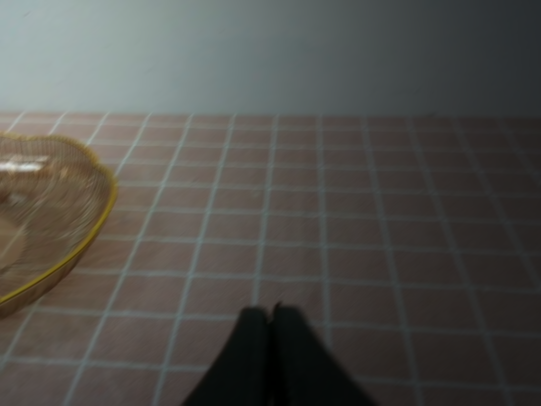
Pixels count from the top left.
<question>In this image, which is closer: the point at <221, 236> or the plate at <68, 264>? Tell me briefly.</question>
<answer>The plate at <68, 264> sits closer.</answer>
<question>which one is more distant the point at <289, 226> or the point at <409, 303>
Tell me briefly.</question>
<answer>The point at <289, 226> is farther.</answer>
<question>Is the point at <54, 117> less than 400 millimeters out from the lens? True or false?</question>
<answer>False.</answer>
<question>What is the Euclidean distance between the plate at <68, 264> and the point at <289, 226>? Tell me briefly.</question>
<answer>I'd say 167 millimeters.</answer>
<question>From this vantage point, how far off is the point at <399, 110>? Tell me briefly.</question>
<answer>563 millimeters, roughly.</answer>
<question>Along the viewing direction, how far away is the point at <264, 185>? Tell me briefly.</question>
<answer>It's about 454 millimeters away.</answer>
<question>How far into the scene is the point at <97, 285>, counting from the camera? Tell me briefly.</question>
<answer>It's 348 millimeters away.</answer>
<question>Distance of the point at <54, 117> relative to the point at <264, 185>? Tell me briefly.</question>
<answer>~274 millimeters</answer>
